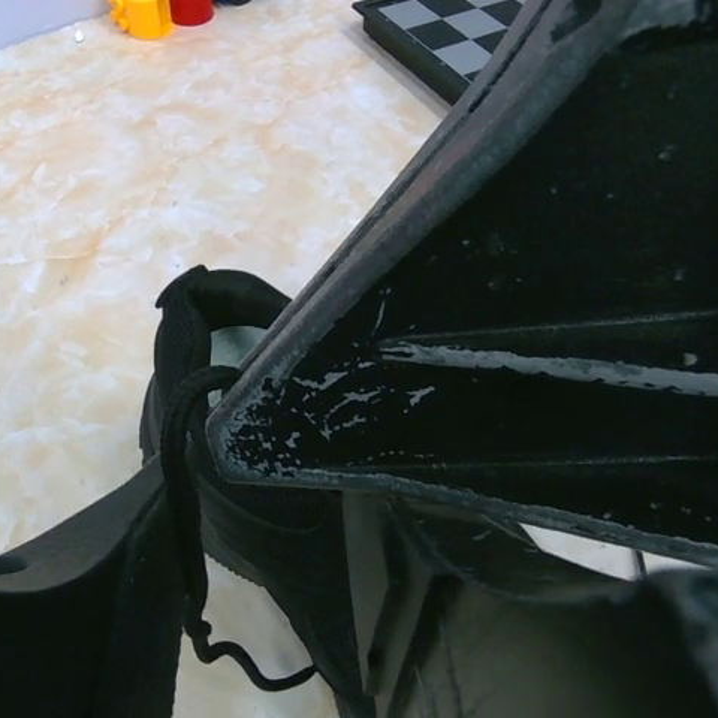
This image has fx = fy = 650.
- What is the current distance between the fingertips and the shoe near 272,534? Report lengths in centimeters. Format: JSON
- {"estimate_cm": 5.8}
